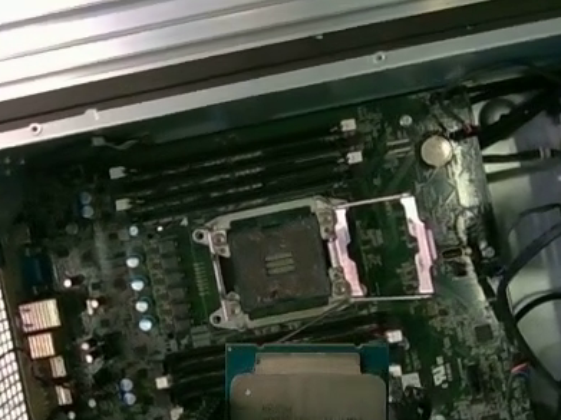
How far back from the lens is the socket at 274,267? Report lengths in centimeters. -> 37.0 centimeters
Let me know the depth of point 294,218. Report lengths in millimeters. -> 370 millimeters
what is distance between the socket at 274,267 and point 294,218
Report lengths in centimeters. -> 3.4 centimeters
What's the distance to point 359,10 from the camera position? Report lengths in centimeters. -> 39.1 centimeters
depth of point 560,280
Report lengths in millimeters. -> 386 millimeters
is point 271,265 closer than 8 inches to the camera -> nope
